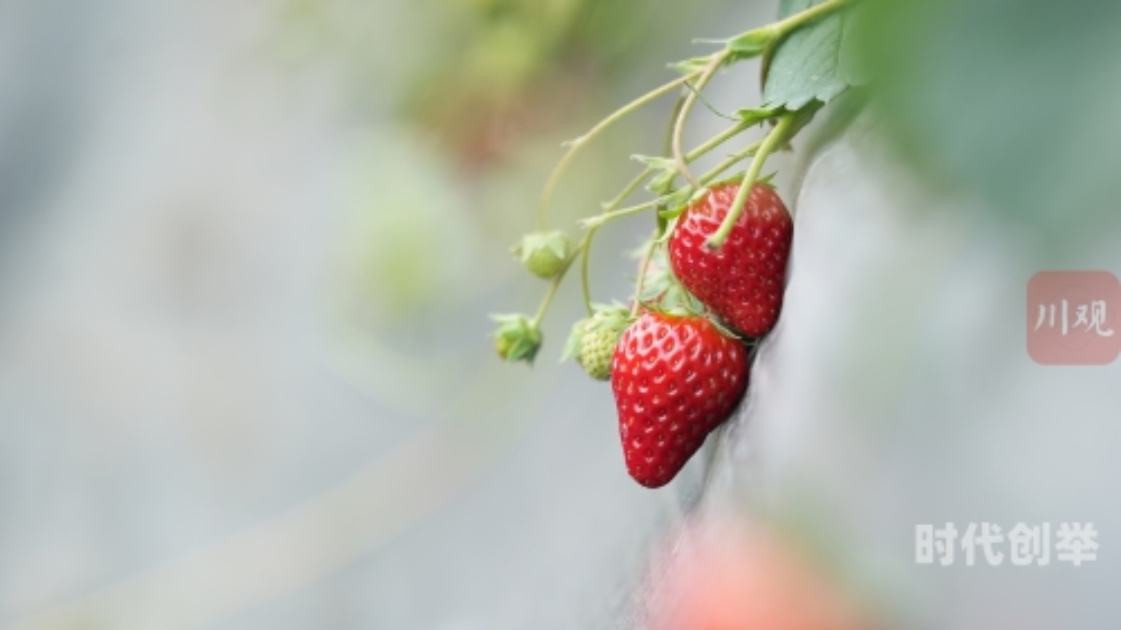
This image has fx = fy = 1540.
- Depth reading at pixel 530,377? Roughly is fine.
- Approximately 516 mm.
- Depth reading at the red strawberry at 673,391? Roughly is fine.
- Approximately 345 mm.
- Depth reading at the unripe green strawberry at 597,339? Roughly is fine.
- Approximately 374 mm.
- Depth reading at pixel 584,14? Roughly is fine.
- Approximately 469 mm.
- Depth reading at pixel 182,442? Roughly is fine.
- Approximately 518 mm.
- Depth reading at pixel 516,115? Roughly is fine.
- Approximately 490 mm.
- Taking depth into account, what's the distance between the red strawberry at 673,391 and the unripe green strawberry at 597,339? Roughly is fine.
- Approximately 35 mm.
